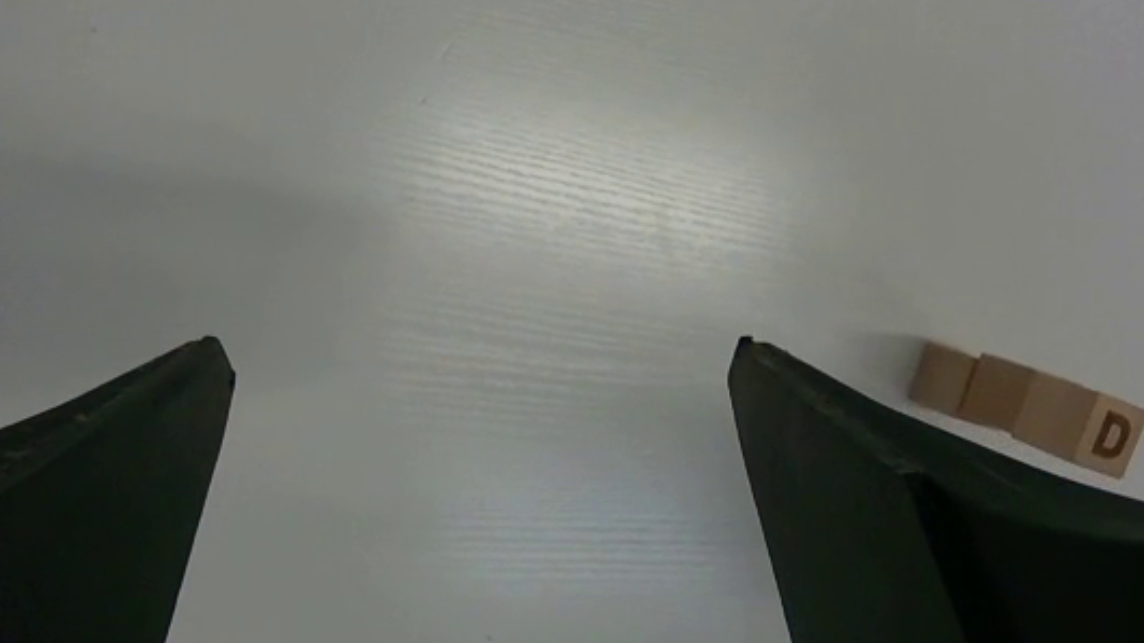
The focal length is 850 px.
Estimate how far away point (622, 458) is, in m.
0.37
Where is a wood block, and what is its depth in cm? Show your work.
Position in the image: (944, 370)
Opposite edges: (932, 409), (952, 348)
Apparent size = √((952 - 932)² + (409 - 348)²) = 64 px
Physical size ≈ 3.0 cm
Depth = focal length × physical size / apparent size = 850 × 3.0 / 64 = 39.8 cm
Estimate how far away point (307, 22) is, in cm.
31.1
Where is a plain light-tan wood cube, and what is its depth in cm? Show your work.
Position in the image: (1069, 419)
Opposite edges: (1066, 457), (1092, 391)
Apparent size = √((1092 - 1066)² + (457 - 391)²) = 71 px
Physical size ≈ 2.8 cm
Depth = focal length × physical size / apparent size = 850 × 2.8 / 71 = 33.5 cm
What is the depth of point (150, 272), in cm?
30.7
